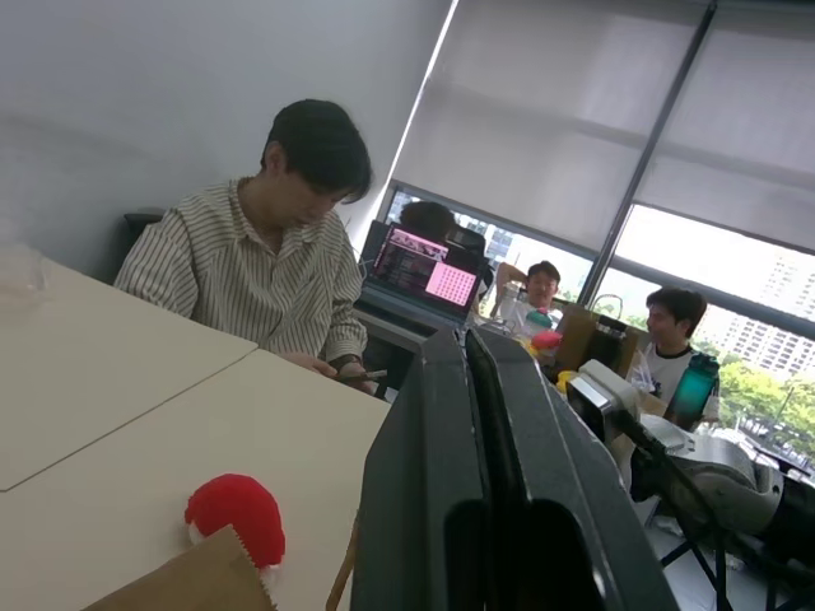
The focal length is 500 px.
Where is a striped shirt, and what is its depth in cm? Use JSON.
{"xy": [201, 264], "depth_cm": 93.5}
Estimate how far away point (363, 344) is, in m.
1.150
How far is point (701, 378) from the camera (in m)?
1.304
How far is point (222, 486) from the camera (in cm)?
34.5
